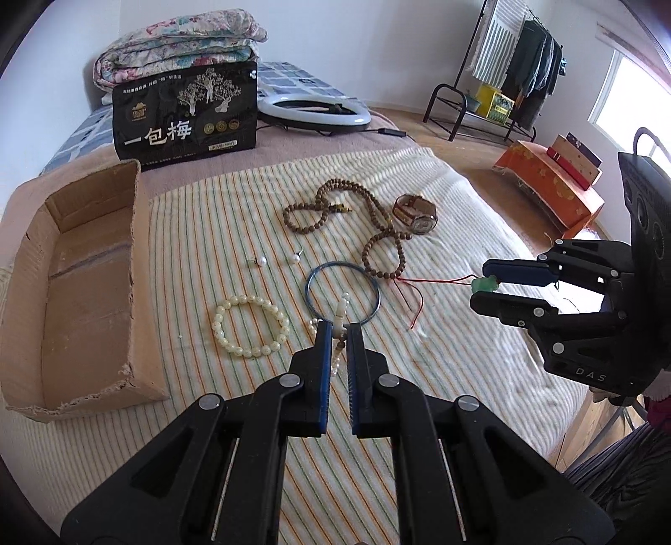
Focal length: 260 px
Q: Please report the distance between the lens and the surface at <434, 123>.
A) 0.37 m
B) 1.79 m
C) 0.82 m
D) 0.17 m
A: B
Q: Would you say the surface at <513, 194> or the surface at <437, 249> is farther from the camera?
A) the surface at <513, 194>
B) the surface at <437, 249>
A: A
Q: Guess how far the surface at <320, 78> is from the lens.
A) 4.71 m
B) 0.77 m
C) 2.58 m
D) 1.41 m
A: D
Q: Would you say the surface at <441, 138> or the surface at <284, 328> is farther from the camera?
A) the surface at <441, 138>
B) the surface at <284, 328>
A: A
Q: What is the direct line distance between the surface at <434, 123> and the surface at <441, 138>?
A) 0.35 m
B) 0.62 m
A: A
